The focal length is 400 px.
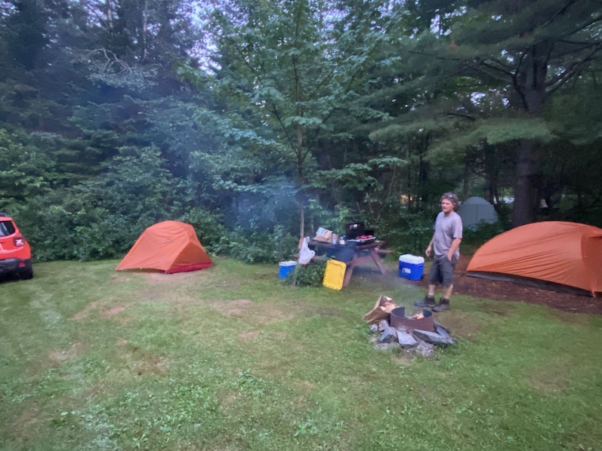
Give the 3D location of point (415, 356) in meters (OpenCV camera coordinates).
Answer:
(1.22, 1.42, 4.20)

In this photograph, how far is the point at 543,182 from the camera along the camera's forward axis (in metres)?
13.5

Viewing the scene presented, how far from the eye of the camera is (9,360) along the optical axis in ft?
13.6

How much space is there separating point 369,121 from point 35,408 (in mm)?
10198

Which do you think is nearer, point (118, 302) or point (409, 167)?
point (118, 302)

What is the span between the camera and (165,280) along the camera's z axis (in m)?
7.71

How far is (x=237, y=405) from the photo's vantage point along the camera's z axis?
3266 mm

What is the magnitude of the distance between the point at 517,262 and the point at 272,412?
225 inches

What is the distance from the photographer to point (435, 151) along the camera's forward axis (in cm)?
938

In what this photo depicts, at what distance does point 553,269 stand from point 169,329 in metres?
6.17

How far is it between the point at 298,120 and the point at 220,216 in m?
6.09

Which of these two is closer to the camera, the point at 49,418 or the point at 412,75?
the point at 49,418

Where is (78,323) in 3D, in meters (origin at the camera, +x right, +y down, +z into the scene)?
(-3.02, 1.34, 5.29)

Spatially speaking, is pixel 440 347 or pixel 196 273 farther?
pixel 196 273

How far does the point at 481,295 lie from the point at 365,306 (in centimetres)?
214

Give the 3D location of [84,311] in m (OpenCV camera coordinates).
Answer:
(-3.25, 1.30, 5.83)

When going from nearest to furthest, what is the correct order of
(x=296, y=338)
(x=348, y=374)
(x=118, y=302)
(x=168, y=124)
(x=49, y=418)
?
1. (x=49, y=418)
2. (x=348, y=374)
3. (x=296, y=338)
4. (x=118, y=302)
5. (x=168, y=124)

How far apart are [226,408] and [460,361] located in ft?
8.00

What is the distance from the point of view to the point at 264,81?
715 cm

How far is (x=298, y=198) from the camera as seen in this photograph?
8.06 m

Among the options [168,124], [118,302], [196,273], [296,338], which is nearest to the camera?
[296,338]

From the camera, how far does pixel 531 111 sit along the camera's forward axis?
32.8ft

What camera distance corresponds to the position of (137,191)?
1269 centimetres
